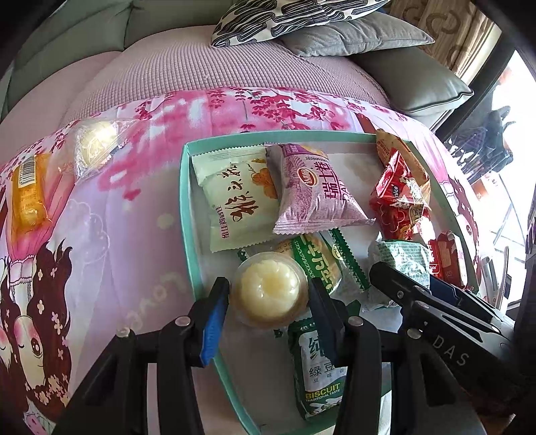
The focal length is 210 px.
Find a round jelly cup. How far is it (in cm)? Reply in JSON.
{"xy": [270, 293], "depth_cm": 10.5}
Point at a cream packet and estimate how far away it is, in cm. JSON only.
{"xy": [235, 204], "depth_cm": 14.1}
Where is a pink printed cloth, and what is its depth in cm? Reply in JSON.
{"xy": [141, 214], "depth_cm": 14.7}
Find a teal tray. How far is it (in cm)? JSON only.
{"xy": [188, 214], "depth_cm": 13.1}
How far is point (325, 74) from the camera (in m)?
0.302
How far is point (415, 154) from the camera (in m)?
0.219
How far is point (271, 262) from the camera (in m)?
0.112
